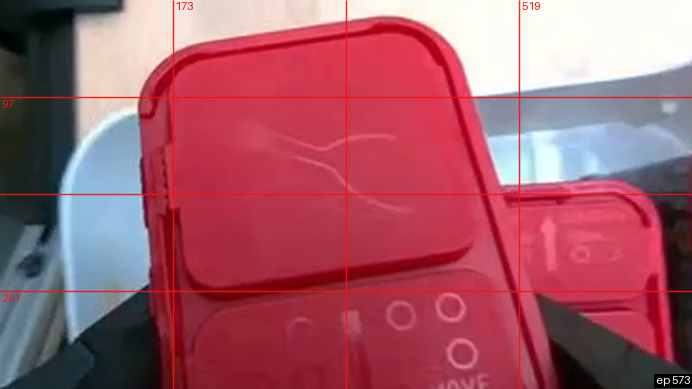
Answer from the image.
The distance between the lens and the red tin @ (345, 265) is 76 millimetres.
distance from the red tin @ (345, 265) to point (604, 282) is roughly 78 millimetres
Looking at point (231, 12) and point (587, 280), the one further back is point (231, 12).
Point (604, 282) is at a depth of 133 millimetres.
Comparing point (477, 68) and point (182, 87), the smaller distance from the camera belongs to point (182, 87).
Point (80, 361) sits 66 millimetres from the camera.
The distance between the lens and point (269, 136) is 82 millimetres.
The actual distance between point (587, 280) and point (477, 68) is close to 111 millimetres.
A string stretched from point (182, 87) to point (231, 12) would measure 153 millimetres.
